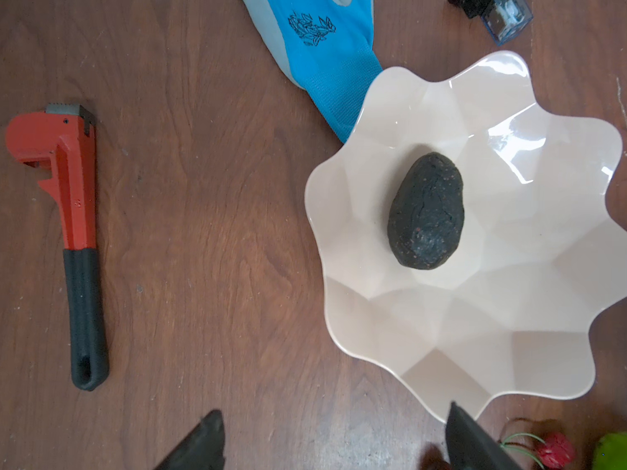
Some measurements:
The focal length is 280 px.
To push the dark bumpy avocado off the farther of the photo's left and right edges, which side of it do I poke, left or right? -> Right.
Within the frame, could more equal-width items be lined up side by side to the right of the dark bumpy avocado than to its left? -> No.
Which of the blue glove or the dark bumpy avocado has the larger y coordinate if y increases upward in the image? -> The blue glove.
If objects in the photo were listed from top to bottom, which of the dark bumpy avocado or the blue glove would come earlier? -> The blue glove.
